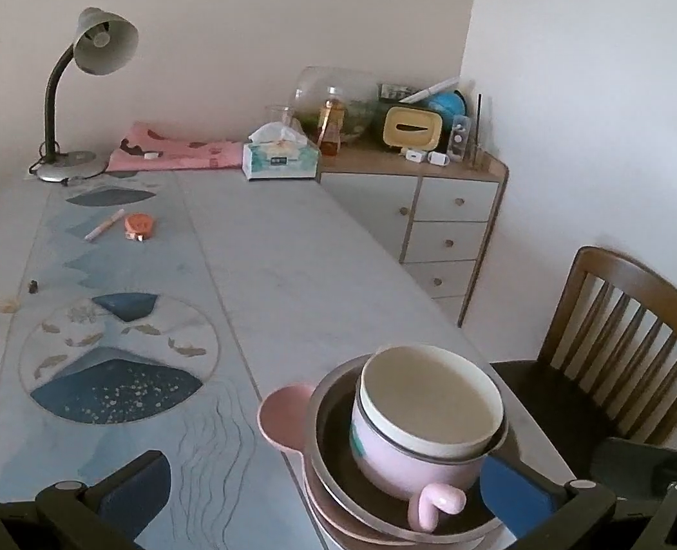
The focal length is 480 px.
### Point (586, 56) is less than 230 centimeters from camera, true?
yes

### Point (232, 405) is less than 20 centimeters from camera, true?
no

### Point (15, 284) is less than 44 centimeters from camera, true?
no

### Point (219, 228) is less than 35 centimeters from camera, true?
no

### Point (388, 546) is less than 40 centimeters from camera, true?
yes

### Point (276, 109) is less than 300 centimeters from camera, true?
yes

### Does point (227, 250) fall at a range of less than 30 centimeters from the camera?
no

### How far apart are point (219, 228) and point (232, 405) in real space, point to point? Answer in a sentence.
I get 44.2 centimeters.

